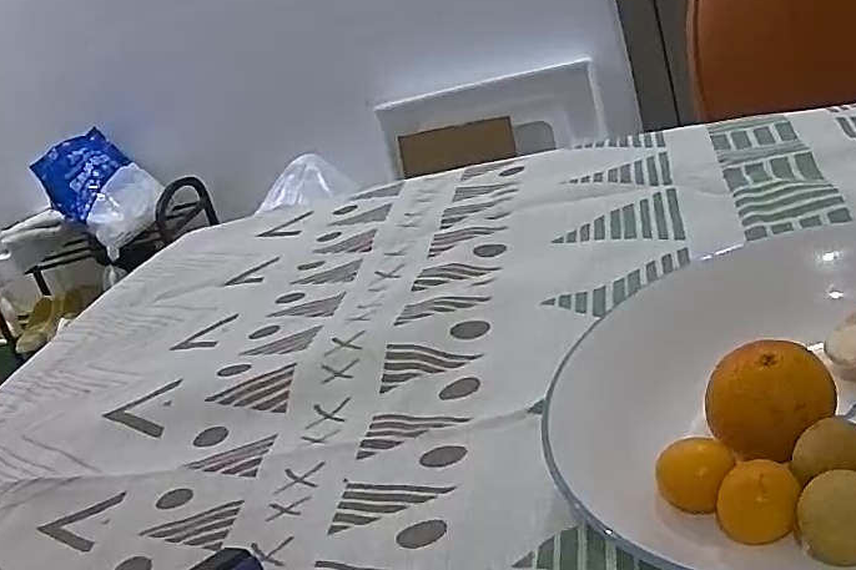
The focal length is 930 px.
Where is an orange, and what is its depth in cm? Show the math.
Pixel: (773, 387)
Edge pixels: (723, 442), (811, 351)
Apparent size = sqrt((811 - 723)**2 + (442 - 351)**2) = 127 px
Physical size ~ 4.0 cm
Distance from the camera = focal length * physical size / apparent size = 930 * 4.0 / 127 = 29.3 cm
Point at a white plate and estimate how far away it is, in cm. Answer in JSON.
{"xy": [628, 387], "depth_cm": 32.7}
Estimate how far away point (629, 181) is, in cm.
56.2
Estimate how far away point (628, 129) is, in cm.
185.9
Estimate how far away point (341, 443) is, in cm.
38.8
